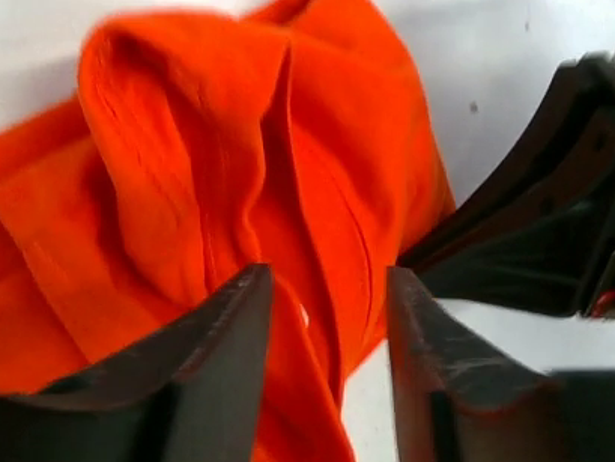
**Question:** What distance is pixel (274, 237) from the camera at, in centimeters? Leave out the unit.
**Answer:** 22.3

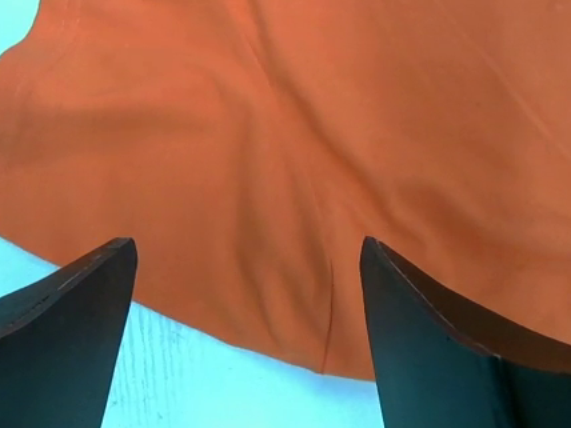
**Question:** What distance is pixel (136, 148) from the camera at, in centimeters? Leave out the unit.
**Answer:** 24.6

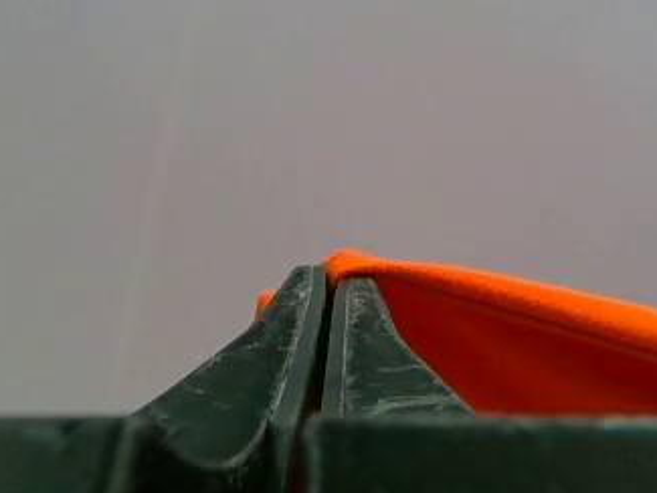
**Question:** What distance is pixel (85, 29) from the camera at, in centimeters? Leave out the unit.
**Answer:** 60.5

